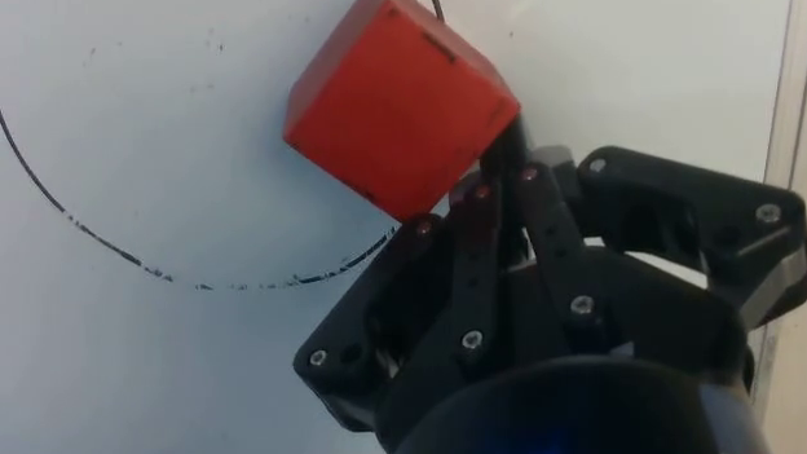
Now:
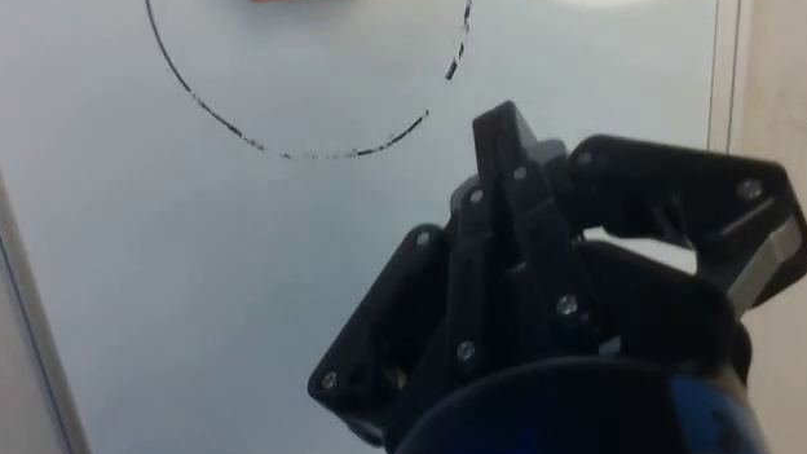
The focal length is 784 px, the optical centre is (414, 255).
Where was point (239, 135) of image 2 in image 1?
[138, 264]
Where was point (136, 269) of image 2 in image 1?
[11, 424]
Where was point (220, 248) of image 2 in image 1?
[122, 397]
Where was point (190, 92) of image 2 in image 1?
[65, 213]
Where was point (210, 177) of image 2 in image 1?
[101, 316]
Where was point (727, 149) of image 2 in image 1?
hidden
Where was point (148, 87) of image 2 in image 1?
[4, 209]
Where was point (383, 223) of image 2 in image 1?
hidden
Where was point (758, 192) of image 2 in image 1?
moved
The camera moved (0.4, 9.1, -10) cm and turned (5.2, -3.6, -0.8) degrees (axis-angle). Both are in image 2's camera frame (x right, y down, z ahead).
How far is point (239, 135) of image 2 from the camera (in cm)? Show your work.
In image 1: (138, 264)
Lens distortion: small
With the camera's turn undone = (138, 264) rotated by (-5.2, 3.6, 0.8) degrees = (190, 331)
Shift in y = 331 − 135 = 196 px
Pixels from centre = 331 − 255 = 76 px
Depth = (focal length × move down − pixels from centre × move ahead) / shift = (784 × 9.1 − 76 × (-10)) / 196 = (7134.4 − (-760)) / 196 = 7894.4 / 196 = 40.3 cm
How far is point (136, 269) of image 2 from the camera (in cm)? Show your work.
In image 1: (11, 424)
Lens distortion: small
With the camera's turn undone = (11, 424) rotated by (-5.2, 3.6, 0.8) degrees = (60, 489)
Shift in y = 489 − 269 = 220 px
Pixels from centre = 489 − 255 = 234 px
Depth = (focal length × move down − pixels from centre × move ahead) / shift = (784 × 9.1 − 234 × (-10)) / 220 = (7134.4 − (-2340)) / 220 = 9474.4 / 220 = 43.1 cm
